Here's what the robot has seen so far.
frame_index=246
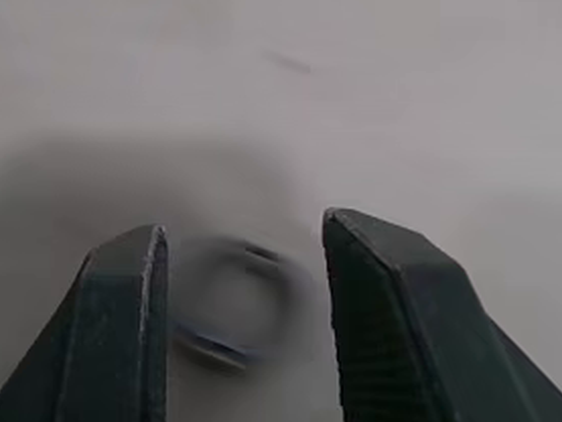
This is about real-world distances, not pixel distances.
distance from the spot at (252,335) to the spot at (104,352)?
0.040 meters.
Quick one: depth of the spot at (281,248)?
0.119 meters.
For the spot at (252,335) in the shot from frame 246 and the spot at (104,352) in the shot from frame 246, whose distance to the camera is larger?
The spot at (252,335) in the shot from frame 246.
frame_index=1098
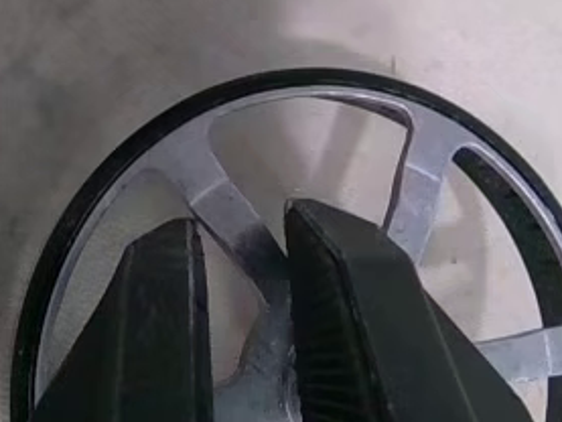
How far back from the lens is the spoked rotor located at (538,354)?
0.114 meters.
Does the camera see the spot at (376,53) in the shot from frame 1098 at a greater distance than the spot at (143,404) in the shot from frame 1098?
Yes.
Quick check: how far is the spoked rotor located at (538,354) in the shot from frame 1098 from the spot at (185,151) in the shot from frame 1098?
0.055 meters.
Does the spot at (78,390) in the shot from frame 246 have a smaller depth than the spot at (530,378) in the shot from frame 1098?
Yes.
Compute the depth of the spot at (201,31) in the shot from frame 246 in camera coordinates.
0.146 meters.
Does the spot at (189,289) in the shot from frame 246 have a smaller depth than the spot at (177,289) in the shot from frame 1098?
No.
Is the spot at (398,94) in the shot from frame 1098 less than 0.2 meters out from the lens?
Yes.
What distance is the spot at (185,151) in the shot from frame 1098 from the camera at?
0.107 meters.
